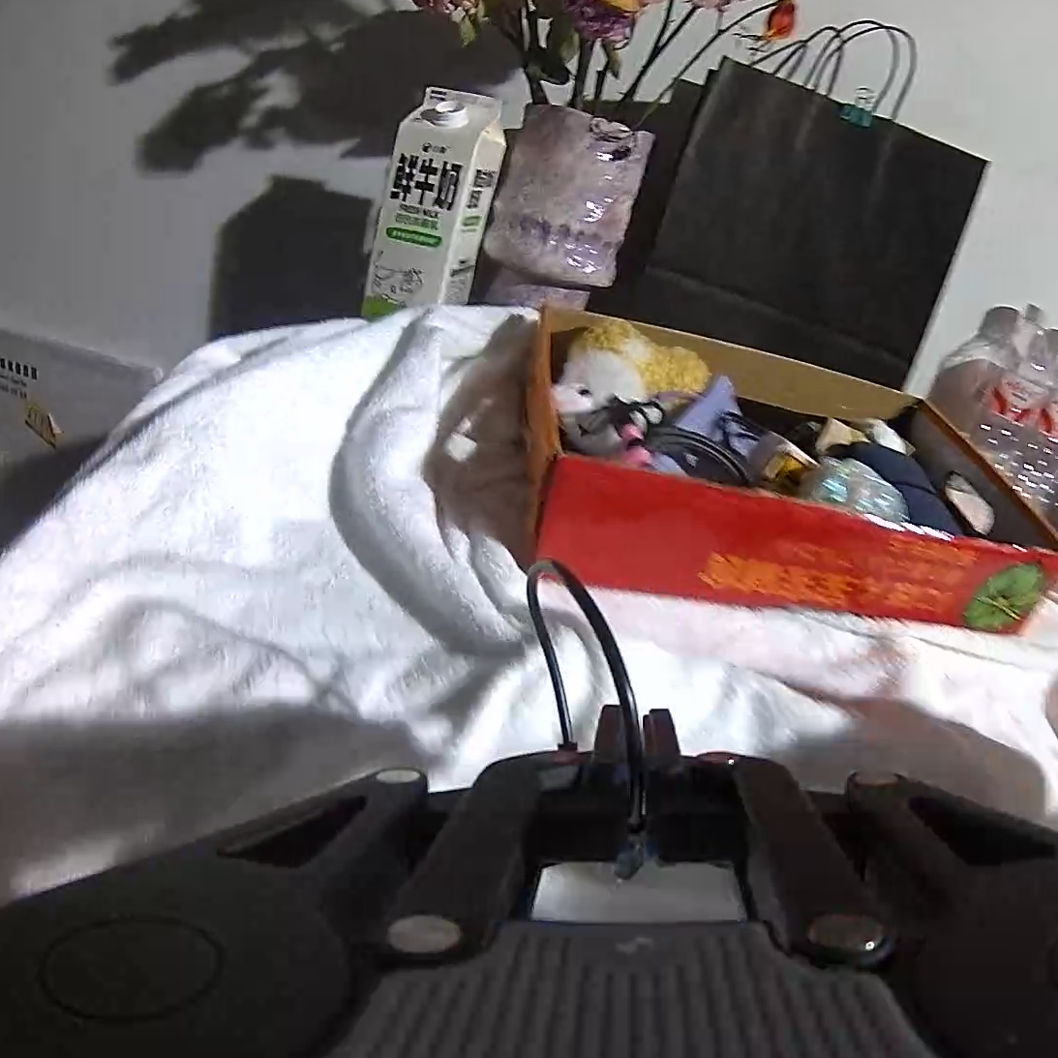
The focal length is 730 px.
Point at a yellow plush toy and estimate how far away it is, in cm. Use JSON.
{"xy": [609, 362], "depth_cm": 42.9}
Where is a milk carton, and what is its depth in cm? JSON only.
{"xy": [448, 157], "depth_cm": 48.2}
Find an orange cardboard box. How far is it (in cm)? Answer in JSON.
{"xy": [631, 529], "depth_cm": 32.7}
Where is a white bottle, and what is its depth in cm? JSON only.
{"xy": [975, 367], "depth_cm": 67.5}
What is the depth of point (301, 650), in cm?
24.2
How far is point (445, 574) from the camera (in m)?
0.30
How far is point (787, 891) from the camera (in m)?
0.07
